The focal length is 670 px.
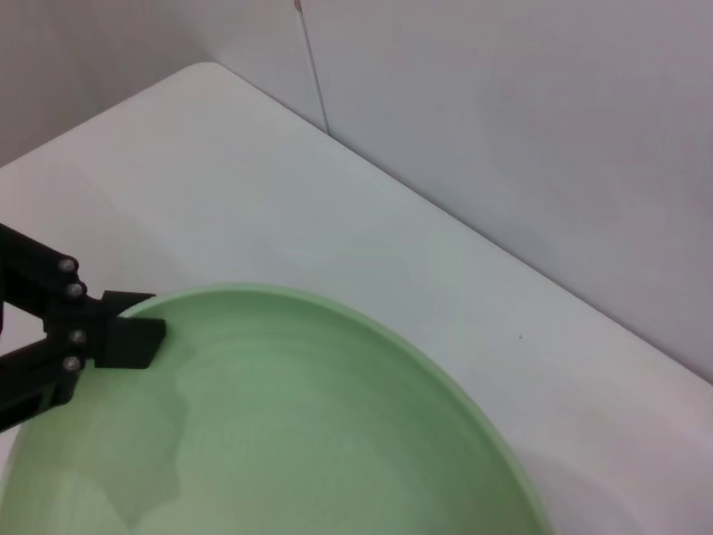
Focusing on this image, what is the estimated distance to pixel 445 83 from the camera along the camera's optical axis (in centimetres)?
44.0

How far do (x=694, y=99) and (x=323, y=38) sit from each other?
0.303 m

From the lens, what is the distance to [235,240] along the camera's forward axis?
55.0 cm

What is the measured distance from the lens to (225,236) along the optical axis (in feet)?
1.819

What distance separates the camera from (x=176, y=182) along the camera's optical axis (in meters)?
0.611

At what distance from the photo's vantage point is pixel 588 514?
36.8 centimetres

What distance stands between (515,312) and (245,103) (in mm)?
366

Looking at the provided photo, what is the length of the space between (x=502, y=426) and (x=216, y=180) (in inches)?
13.39

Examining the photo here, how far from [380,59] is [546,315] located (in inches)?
8.43

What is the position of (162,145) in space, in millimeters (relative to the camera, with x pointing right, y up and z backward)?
(-194, 119, -651)

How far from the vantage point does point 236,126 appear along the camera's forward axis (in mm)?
654

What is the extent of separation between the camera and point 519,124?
0.408 meters

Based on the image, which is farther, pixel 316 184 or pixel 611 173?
pixel 316 184

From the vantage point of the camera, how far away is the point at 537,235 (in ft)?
1.515

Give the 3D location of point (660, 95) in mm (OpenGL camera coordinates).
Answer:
(138, 81, -318)

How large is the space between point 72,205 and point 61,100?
2.129ft

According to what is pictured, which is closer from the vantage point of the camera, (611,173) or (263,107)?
(611,173)

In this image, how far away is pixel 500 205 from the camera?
0.475 metres

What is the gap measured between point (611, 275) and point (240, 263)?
27.4cm

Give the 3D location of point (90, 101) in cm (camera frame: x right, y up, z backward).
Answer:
(-47.8, 29.3, -119.2)

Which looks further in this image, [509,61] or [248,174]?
[248,174]
